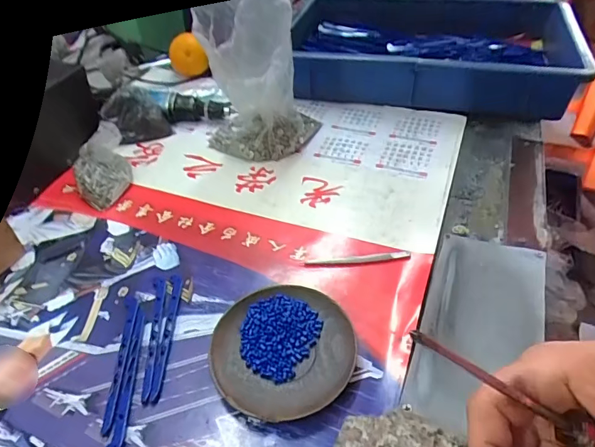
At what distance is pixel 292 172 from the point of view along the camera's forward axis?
1.767 ft

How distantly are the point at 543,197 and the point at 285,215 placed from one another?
11.17 inches

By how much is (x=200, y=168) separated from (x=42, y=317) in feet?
0.81

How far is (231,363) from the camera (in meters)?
0.35

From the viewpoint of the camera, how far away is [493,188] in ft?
1.64

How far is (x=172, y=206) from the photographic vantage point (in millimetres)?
503

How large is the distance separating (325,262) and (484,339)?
15.6cm

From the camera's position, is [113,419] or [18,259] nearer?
[113,419]

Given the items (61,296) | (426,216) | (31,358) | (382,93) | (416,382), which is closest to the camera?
(416,382)

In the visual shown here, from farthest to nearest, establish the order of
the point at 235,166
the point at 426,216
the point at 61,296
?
the point at 235,166 → the point at 426,216 → the point at 61,296

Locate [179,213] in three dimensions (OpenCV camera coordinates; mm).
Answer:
(-135, -12, 495)

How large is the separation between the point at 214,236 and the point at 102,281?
0.12 meters

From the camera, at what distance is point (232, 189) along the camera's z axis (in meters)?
0.52

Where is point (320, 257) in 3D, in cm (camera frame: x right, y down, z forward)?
(2.3, 3.3, 43.1)

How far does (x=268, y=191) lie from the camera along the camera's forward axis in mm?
517

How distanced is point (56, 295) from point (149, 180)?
0.18 m

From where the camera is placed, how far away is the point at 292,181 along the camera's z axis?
52.9cm

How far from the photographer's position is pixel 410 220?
466mm

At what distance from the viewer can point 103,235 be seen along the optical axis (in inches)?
18.60

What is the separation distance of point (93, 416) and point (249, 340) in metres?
0.13

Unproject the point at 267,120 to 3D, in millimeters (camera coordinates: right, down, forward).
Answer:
(-39, -130, 550)

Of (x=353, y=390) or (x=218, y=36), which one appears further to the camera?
(x=218, y=36)

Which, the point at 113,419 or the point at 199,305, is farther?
the point at 199,305
